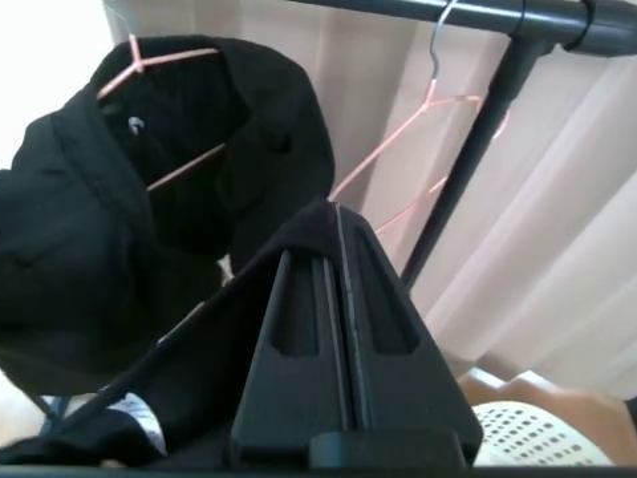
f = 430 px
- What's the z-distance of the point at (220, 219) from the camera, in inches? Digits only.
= 19.1
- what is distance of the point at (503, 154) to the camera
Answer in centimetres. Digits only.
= 66.7
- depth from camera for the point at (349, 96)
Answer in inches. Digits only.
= 24.4
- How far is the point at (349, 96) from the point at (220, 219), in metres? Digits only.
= 0.274
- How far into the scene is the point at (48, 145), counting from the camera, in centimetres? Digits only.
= 32.1
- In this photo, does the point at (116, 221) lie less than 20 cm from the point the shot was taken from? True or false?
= False
